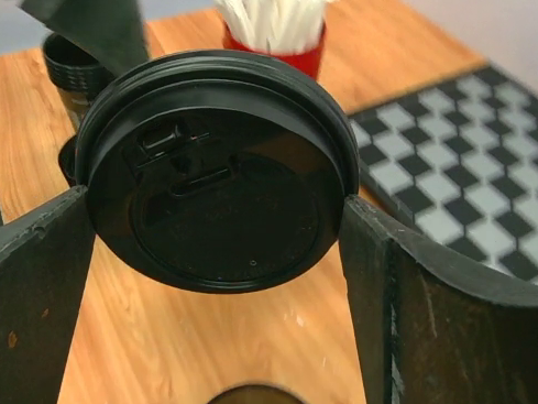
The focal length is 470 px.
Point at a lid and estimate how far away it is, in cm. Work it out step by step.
Position in the image: (215, 159)
Edge pixels: (75, 171), (357, 171)
Apparent span = 357 - 75 = 282 px
Physical span ≈ 8.1 cm
Depth = focal length · physical span / apparent span = 470 · 8.1 / 282 = 13.5 cm
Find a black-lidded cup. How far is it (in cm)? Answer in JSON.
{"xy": [79, 76], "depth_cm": 46.1}
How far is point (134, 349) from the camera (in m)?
0.391
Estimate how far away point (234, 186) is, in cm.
13.1
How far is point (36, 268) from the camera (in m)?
0.106
